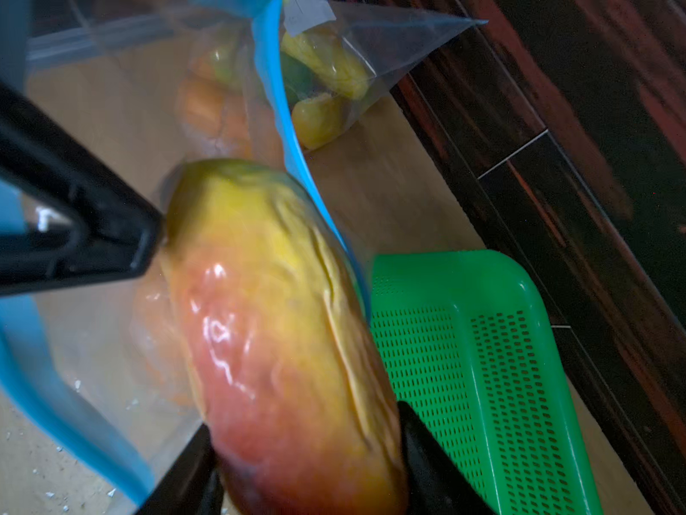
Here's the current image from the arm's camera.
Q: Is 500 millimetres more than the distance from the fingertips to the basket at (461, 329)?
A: Yes.
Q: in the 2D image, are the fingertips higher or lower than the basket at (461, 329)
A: Lower.
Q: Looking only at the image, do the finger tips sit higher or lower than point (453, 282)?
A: Lower.
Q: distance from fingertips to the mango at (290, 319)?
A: 5 centimetres.
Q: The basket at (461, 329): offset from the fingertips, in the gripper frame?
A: Right: 21 centimetres, down: 17 centimetres, forward: 25 centimetres.
